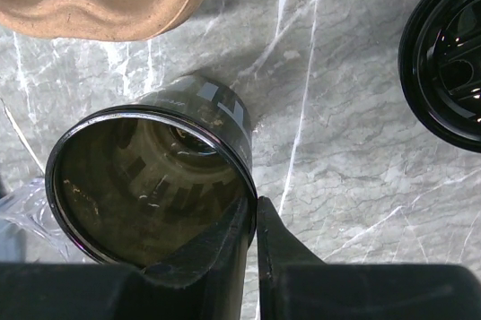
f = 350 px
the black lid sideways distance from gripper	Right 10.7 cm
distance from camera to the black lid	17.2 cm
